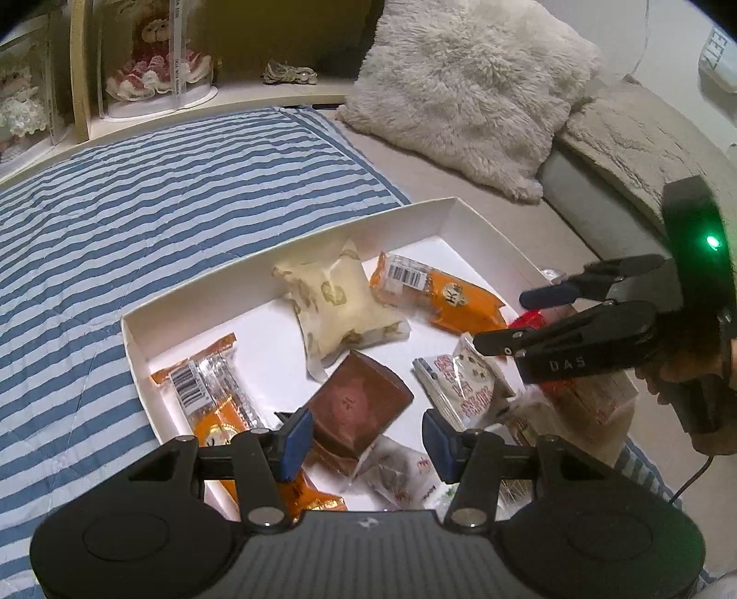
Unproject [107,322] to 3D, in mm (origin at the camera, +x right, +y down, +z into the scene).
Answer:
(-191, -11, 200)

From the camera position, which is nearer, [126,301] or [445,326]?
[126,301]

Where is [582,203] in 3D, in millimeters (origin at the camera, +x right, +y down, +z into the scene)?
(387, -239, 496)

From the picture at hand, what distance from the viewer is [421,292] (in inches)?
10.38

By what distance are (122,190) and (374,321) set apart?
11.48 inches

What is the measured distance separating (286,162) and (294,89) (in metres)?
0.269

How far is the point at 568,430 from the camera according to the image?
0.248 metres

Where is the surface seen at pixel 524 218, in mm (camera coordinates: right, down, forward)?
(250, -187, 482)

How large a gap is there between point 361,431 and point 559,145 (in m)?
0.600

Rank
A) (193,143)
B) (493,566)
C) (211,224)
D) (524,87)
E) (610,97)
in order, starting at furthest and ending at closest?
(610,97) → (524,87) → (193,143) → (211,224) → (493,566)

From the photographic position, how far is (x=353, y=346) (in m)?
0.246

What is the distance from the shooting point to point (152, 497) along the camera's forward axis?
0.058m

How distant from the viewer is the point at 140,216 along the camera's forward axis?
10.06 inches

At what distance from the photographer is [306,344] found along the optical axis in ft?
0.761

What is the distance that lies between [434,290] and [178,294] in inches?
7.30

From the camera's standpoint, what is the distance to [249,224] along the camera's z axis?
285 millimetres

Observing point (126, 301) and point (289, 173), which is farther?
point (289, 173)

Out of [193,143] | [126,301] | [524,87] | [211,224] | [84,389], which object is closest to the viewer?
[84,389]

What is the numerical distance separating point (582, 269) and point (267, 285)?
0.472m

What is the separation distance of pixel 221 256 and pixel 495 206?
400 millimetres

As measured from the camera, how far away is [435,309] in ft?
0.892

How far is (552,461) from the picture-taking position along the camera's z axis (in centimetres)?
7.7

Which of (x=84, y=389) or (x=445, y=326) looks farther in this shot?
(x=445, y=326)
